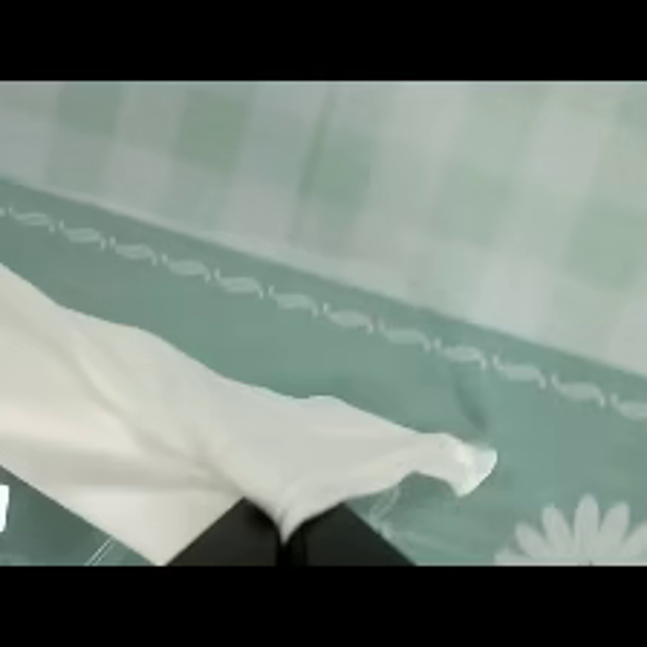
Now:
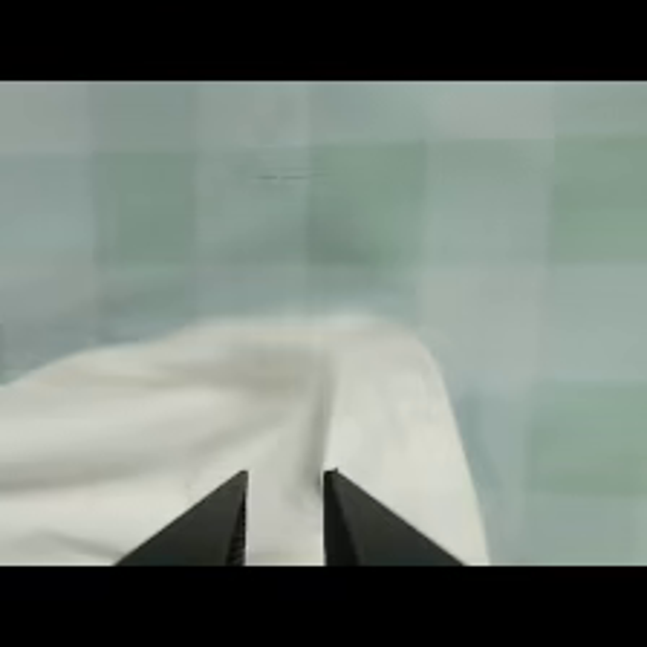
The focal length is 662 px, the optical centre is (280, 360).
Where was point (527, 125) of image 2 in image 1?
out of view
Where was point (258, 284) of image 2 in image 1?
out of view
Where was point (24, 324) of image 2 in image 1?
out of view
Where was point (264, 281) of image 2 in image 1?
out of view
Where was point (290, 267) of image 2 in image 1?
out of view
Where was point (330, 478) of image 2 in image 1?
on the gripper
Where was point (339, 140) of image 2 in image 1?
out of view
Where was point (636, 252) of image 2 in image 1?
out of view
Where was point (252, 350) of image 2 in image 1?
out of view
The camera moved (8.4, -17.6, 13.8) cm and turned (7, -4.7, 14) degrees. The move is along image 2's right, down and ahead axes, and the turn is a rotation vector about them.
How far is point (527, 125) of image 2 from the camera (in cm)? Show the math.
Same point in image 1: out of view, so can't triangulate
Estimated depth ≈ 20.7 cm
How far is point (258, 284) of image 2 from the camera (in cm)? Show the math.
Same point in image 1: out of view, so can't triangulate
Estimated depth ≈ 23.2 cm
